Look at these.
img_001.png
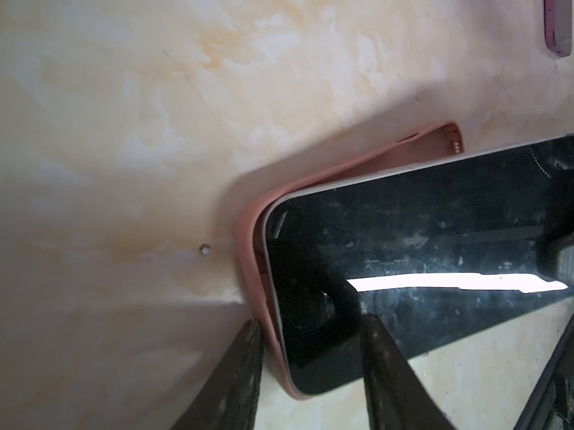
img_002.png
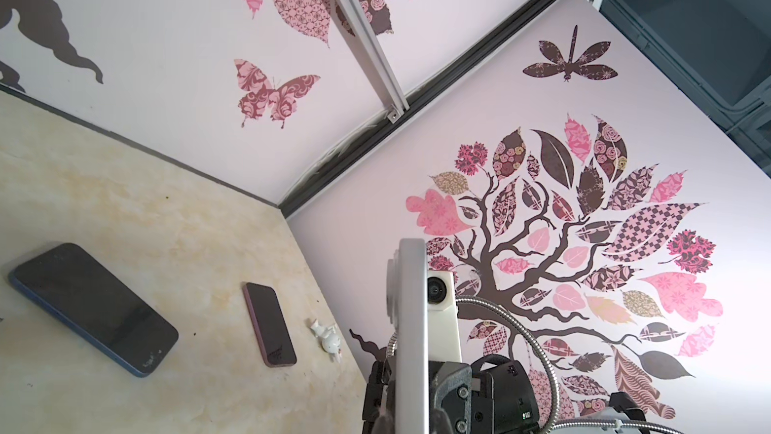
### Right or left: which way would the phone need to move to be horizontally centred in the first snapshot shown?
Left.

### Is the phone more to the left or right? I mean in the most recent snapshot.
Left.

